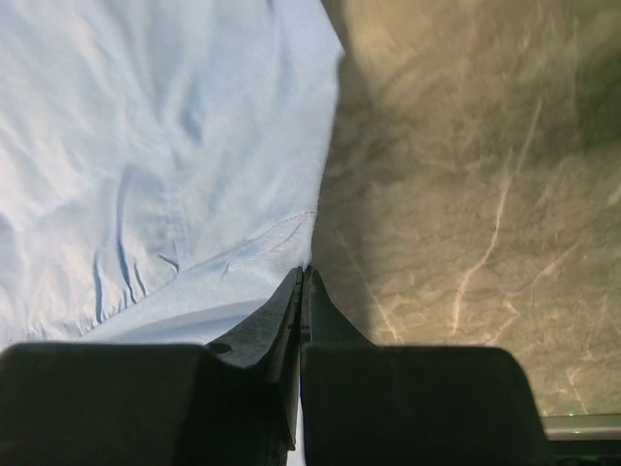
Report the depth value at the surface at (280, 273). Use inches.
8.8 in

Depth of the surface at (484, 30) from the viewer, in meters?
0.147 m

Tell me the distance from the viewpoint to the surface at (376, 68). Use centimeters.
16.3 cm

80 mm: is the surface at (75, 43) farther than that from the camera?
Yep

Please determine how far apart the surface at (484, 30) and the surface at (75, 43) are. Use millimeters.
195 mm

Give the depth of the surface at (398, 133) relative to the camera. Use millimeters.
174 mm

